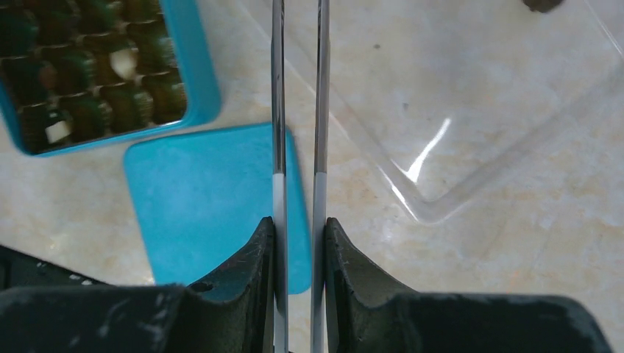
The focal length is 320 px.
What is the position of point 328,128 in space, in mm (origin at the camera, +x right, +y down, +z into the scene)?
(16, -49, 311)

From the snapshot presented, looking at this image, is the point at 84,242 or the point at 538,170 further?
the point at 84,242

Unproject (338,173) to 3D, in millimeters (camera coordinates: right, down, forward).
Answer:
(26, -5, 320)

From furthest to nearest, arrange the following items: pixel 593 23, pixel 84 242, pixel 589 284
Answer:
1. pixel 84 242
2. pixel 589 284
3. pixel 593 23

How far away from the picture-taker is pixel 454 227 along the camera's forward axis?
0.318 metres

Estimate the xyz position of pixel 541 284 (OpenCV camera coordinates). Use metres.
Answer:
(0.234, 0.108, 0.320)

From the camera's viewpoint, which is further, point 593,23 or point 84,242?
point 84,242

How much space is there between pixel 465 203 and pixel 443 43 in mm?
152

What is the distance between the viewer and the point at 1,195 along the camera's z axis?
1.219ft

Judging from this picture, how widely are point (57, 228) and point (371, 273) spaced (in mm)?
432

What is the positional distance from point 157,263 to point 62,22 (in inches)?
9.95

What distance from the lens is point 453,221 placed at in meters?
0.317

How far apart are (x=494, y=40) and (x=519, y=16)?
2.6 cm

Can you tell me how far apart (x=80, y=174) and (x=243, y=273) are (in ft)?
1.202

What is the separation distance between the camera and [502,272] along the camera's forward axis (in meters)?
0.322

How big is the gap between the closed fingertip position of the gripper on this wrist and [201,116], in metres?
0.182

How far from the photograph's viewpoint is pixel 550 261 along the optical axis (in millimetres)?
314

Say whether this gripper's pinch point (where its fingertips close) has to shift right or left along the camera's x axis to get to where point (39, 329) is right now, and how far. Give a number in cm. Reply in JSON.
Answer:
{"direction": "left", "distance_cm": 2.2}

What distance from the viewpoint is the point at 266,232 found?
117 mm

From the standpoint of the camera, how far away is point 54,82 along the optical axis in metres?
0.293

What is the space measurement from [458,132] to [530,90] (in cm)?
7.0

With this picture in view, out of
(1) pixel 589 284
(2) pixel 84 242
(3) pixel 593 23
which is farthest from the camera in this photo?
(2) pixel 84 242

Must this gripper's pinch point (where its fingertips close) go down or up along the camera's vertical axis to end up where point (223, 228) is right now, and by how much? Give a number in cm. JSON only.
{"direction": "down", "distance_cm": 3.2}

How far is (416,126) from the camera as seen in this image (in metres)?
0.301

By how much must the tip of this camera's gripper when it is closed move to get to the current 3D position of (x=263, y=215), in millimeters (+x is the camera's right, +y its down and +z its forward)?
(-47, 17, 180)

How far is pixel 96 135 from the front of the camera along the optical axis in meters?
0.290

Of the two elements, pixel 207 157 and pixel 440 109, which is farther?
pixel 207 157
